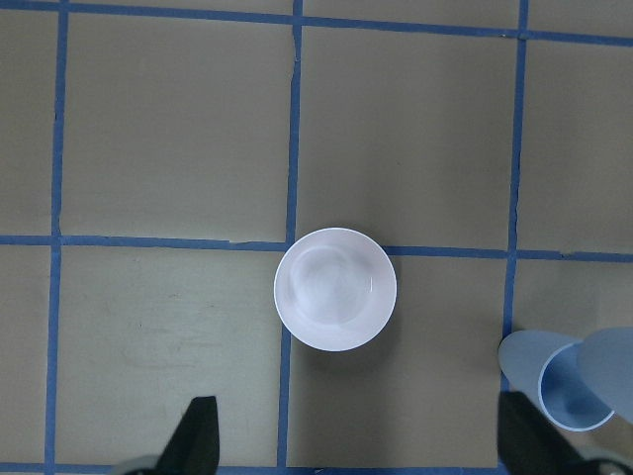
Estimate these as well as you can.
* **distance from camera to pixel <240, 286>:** 485 millimetres
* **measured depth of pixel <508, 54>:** 497 millimetres
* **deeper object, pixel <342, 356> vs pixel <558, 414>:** pixel <342, 356>
